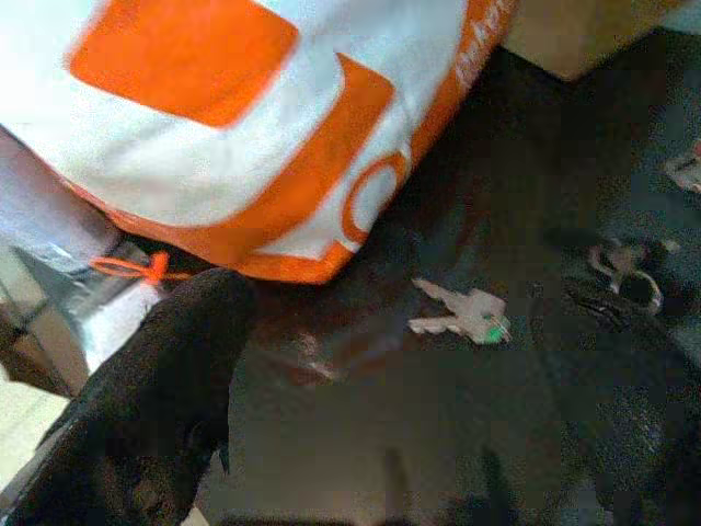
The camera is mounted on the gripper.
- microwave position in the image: No microwave in this image.
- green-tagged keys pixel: (467, 318)
